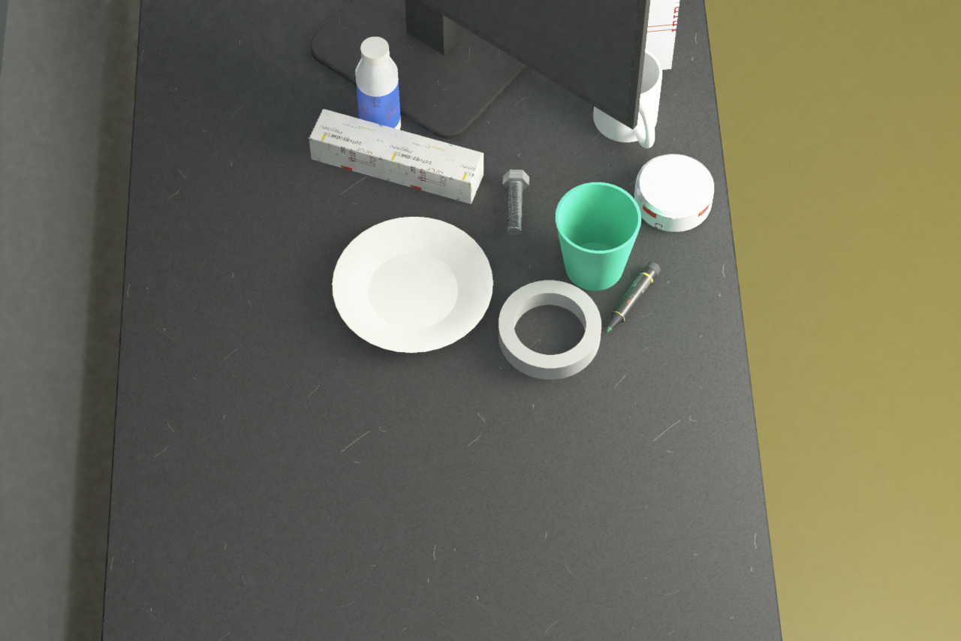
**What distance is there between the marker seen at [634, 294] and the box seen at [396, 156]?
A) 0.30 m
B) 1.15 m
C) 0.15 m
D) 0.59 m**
A)

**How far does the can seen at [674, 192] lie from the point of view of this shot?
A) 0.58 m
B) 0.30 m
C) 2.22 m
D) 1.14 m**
C)

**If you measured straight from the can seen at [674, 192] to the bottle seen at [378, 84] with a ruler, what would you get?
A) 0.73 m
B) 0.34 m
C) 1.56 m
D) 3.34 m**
B)

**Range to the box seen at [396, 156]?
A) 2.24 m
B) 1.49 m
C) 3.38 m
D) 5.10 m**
A)

